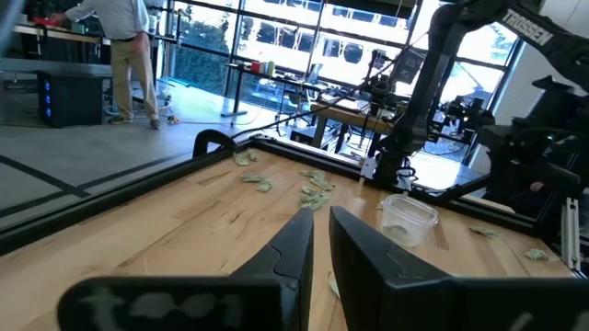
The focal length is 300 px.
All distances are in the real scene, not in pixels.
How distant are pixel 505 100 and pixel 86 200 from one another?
13.677 feet

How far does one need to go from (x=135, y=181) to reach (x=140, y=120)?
377.5cm

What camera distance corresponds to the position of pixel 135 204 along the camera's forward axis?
1.425 feet

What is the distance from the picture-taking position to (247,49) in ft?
13.239

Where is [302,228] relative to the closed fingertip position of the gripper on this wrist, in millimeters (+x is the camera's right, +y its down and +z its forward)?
(-9, -2, -23)

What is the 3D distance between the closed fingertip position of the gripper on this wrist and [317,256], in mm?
326

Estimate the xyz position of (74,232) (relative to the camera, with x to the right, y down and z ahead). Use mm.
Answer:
(-266, 76, 351)

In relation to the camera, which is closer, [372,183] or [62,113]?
[372,183]

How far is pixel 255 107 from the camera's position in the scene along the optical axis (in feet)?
13.644

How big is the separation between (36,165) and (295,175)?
2472 millimetres

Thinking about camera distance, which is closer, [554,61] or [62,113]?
[554,61]

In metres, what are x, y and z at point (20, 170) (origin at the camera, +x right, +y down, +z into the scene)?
(-1.966, 0.012, 2.098)

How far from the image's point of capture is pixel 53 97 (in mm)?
2884

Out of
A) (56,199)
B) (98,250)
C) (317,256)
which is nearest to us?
(98,250)

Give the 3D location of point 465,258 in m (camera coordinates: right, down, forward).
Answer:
(0.288, 0.154, 0.505)

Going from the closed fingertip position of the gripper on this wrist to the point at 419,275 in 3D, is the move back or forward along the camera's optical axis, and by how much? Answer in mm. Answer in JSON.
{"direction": "back", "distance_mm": 50}

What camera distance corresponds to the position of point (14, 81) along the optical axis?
331.4cm

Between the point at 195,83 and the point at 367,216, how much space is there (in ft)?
14.344

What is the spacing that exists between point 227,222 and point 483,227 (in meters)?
0.556

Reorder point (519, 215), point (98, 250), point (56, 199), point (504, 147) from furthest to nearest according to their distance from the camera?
point (56, 199), point (519, 215), point (504, 147), point (98, 250)

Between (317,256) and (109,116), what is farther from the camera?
(109,116)

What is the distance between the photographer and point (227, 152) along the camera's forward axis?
27.42 inches

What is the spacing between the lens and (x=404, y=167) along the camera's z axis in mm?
756

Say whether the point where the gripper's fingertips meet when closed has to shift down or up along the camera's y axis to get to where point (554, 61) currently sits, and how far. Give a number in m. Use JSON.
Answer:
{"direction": "up", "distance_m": 0.195}

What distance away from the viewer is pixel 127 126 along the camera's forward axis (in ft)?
11.401

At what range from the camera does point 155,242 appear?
14.49 inches

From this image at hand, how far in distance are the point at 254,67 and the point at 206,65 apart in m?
0.980
